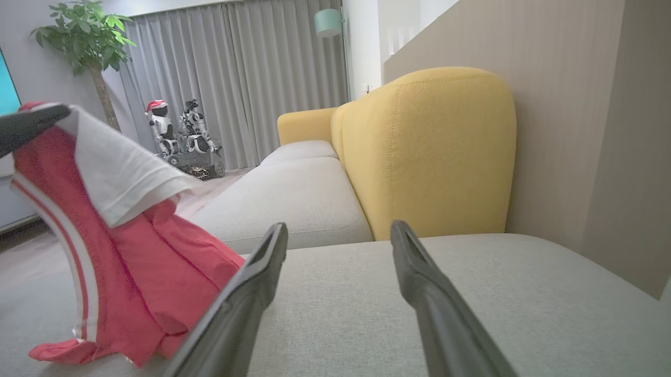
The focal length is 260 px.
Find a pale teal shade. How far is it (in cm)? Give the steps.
Position in the image: (328, 21)
Edge pixels: (314, 25), (342, 21)
Size in pixels = sqrt((342 - 314)^2 + (25 - 21)^2) = 28 px
Real size ≈ 31.7 cm
Distance = focal length * real size / size in pixels = 260 * 31.7 / 28 = 294.4 cm
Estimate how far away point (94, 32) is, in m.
2.421
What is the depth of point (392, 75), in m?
1.529
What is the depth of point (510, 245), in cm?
43.1
